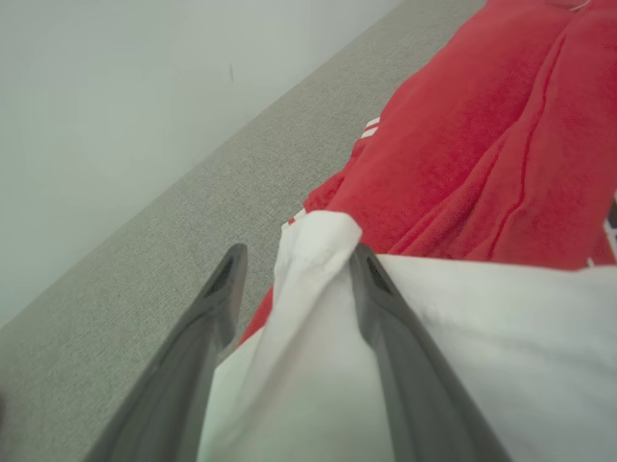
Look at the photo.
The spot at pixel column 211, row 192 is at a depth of 10 in.
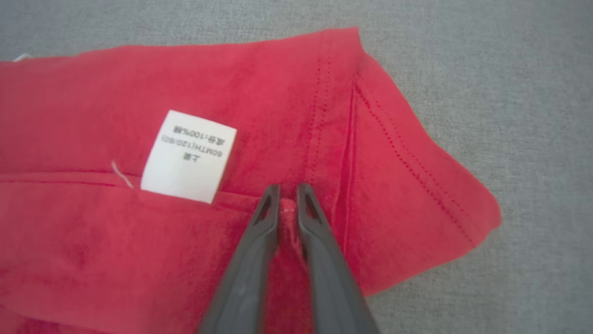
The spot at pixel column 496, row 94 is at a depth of 5 in.
